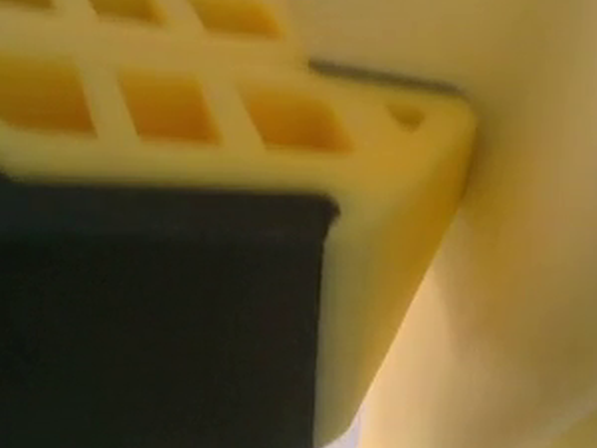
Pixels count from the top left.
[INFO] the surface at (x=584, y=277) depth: 0.089 meters
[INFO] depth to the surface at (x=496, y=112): 0.092 meters
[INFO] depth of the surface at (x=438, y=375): 0.109 meters
